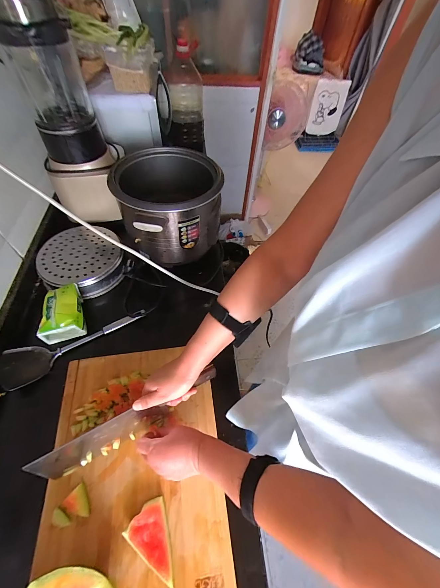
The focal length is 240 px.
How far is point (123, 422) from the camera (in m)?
0.41
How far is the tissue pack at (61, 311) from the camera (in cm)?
56.6
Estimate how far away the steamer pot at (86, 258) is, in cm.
66.2
